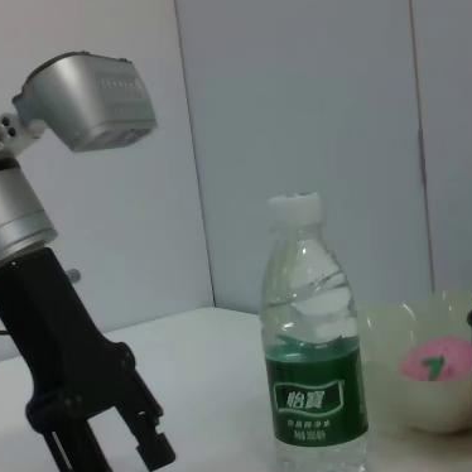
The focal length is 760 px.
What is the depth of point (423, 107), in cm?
67.4
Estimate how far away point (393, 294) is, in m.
0.75
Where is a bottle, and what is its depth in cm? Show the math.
Location: (311, 342)
Opposite edges: (263, 346), (357, 336)
Size in the image = sqrt((357 - 263)**2 + (346 - 336)**2) = 95 px
Actual size ~ 5.7 cm
Distance from the camera = focal length * actual size / size in the image = 760 * 5.7 / 95 = 45.6 cm
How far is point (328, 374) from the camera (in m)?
0.45
